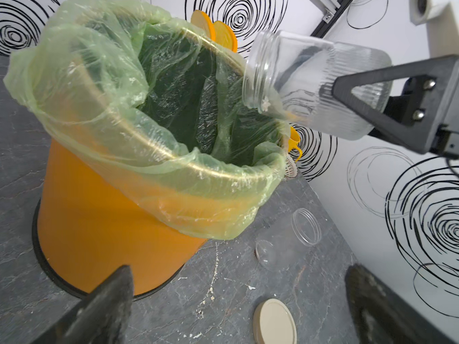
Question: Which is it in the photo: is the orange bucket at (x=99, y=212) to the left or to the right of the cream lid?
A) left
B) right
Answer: A

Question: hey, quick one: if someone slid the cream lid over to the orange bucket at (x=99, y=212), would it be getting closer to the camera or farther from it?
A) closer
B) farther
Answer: A

